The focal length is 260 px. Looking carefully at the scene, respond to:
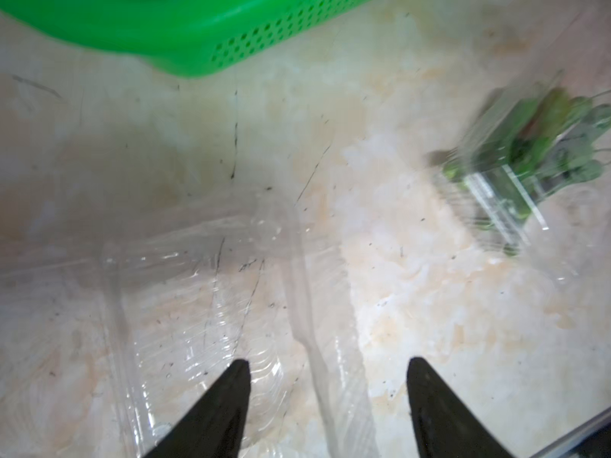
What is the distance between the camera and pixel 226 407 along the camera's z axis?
7.9 cm

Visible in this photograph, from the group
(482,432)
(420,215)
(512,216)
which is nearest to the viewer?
(482,432)

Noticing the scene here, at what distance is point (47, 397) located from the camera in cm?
16.9

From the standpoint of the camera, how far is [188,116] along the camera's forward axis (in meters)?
0.181

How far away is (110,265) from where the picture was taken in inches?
6.87

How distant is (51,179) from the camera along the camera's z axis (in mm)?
168

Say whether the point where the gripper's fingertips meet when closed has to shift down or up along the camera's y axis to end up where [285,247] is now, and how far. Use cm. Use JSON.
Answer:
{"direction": "up", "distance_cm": 3.7}

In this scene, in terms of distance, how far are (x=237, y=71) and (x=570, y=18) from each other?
0.348 m

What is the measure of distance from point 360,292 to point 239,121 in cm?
15.2

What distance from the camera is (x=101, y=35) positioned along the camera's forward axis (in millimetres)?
88

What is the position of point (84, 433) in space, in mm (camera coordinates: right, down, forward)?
(-136, 118, 173)

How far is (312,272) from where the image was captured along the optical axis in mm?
198

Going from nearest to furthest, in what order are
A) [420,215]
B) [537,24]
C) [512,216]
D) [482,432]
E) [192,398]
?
[482,432] < [512,216] < [192,398] < [420,215] < [537,24]

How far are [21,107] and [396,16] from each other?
0.265 m

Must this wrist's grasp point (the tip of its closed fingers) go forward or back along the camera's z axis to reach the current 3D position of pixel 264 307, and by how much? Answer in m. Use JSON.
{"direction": "forward", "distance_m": 0.096}

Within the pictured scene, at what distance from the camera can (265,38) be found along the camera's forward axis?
0.165 meters

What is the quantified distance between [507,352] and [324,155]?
9.69 inches

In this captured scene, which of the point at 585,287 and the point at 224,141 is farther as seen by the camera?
the point at 585,287

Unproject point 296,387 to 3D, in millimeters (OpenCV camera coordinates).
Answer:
(-6, 112, 197)

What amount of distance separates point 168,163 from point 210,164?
2.6cm

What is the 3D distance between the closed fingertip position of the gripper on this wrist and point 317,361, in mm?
114

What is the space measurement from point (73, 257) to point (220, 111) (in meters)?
0.126

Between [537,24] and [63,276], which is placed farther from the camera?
[537,24]

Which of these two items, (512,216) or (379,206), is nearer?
(512,216)

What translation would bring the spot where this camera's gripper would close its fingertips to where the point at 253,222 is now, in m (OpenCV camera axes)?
(-0.045, -0.054, 0.094)

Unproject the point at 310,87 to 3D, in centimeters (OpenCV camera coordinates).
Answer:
(0.5, -10.1, 19.6)

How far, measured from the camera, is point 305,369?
19.8 centimetres
